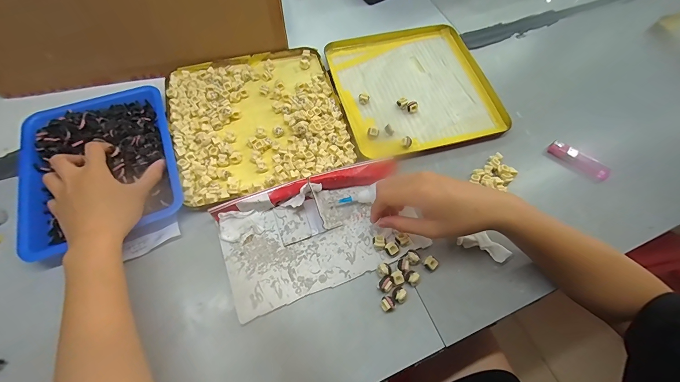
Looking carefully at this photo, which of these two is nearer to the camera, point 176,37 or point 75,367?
point 75,367

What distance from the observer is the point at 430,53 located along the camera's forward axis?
504 millimetres

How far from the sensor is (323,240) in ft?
1.189

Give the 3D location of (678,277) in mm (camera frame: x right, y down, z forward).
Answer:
(1040, 266, 902)

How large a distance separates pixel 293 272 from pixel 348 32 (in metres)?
0.538

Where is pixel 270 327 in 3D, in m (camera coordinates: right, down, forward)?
(-0.074, 0.146, 0.316)

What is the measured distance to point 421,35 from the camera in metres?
0.524

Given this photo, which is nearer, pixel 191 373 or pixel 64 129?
pixel 191 373

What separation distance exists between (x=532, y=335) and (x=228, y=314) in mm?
1139

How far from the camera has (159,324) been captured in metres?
0.306

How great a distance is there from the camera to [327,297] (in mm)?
332

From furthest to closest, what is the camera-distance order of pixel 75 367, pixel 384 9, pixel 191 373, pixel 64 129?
pixel 384 9
pixel 64 129
pixel 191 373
pixel 75 367

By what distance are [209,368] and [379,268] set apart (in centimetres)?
20.3

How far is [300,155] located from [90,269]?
0.249 m

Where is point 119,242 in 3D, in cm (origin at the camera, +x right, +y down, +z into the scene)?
(-22.3, 5.2, 29.7)

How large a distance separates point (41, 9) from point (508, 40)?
70.4 centimetres

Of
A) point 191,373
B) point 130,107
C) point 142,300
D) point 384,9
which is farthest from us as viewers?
point 384,9

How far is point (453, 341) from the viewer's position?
12.53 inches

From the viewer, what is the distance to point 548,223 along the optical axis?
12.08 inches

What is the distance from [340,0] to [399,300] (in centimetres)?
58.0

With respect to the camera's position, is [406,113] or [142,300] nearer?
[142,300]

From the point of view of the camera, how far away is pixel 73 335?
235 millimetres

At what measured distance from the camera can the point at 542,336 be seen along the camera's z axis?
102.3cm
